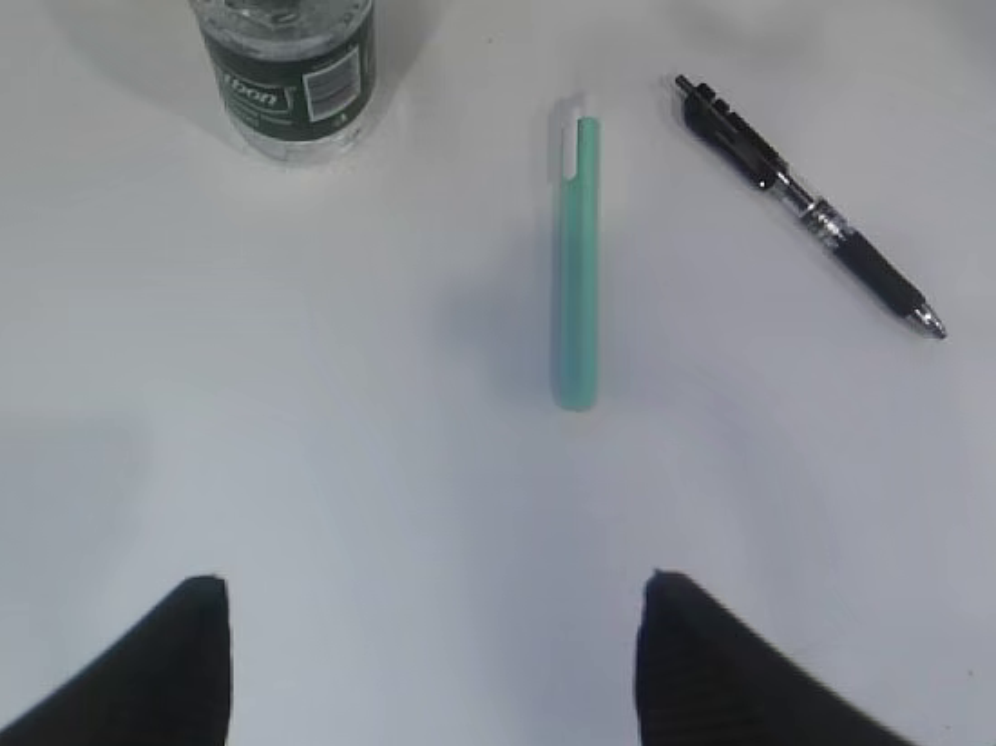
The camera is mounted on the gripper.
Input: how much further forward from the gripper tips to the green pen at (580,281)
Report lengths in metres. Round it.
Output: 0.24m
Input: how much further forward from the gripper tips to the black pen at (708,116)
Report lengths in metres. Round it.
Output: 0.28m
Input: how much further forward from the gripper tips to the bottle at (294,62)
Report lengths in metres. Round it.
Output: 0.20m
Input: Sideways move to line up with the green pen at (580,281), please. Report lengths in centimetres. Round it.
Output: right: 6cm
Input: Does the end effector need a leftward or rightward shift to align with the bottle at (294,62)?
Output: left
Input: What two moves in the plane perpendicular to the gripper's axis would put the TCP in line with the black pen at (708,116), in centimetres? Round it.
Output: right: 11cm, up: 5cm
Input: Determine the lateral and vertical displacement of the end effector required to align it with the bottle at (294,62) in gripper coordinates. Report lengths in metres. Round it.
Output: left: 0.04m, up: 0.07m
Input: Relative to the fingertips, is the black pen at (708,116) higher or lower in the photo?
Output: higher
